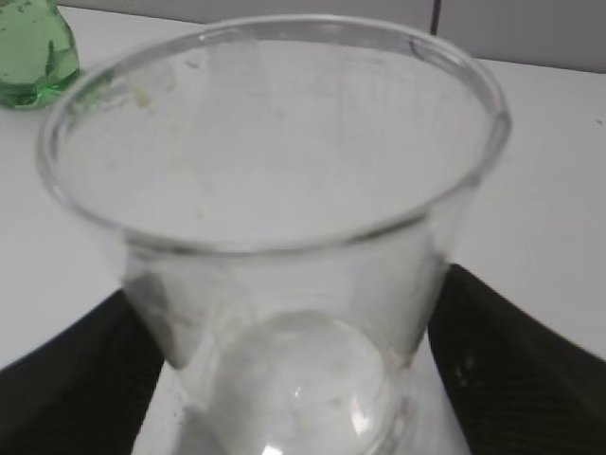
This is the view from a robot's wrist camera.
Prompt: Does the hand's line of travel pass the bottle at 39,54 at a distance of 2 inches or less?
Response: No

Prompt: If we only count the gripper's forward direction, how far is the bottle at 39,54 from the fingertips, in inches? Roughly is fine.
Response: 7 inches

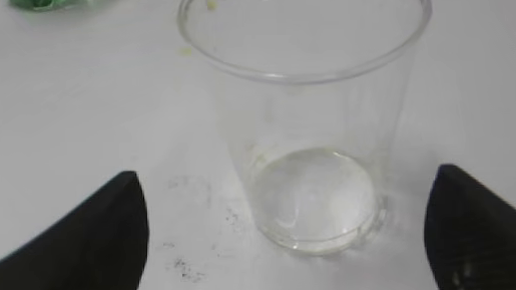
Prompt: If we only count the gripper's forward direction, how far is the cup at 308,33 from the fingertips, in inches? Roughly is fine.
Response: 4 inches

